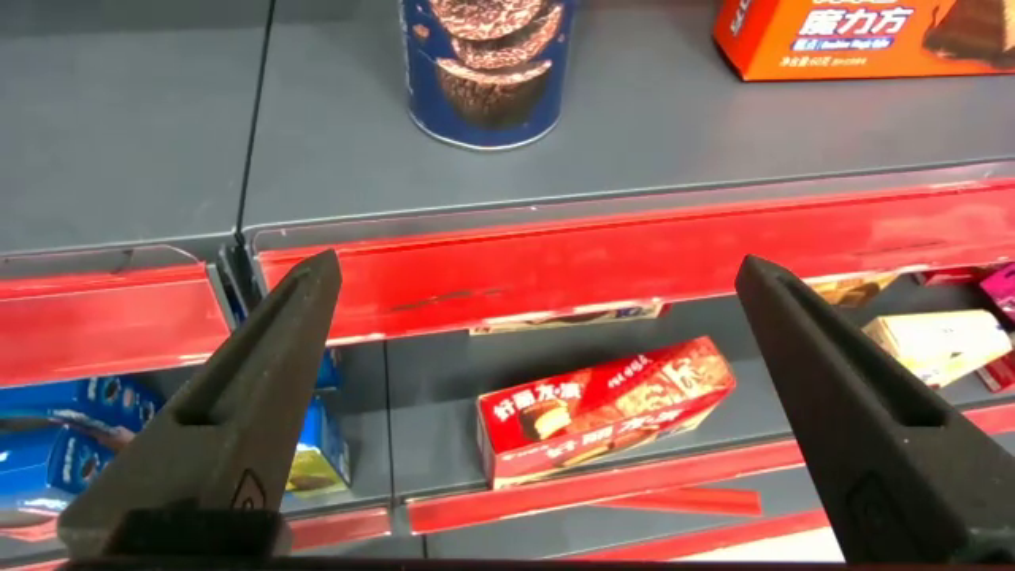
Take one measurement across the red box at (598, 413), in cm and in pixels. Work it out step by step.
True size ≈ 23.8 cm
Opposite edges: (487, 443), (734, 377)
Size in pixels = √((734 − 487)² + (443 − 377)²) = 256 px
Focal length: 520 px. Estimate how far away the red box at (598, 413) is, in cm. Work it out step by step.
Depth = focal length × true size ÷ size in pixels = 520 × 23.8 ÷ 256 = 48.3 cm
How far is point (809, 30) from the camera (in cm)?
22.4
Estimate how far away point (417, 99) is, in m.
0.208
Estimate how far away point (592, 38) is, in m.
0.261
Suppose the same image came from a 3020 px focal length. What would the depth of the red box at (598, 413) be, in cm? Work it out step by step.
Depth = focal length × true size ÷ size in pixels = 3020 × 23.8 ÷ 256 = 280.8 cm
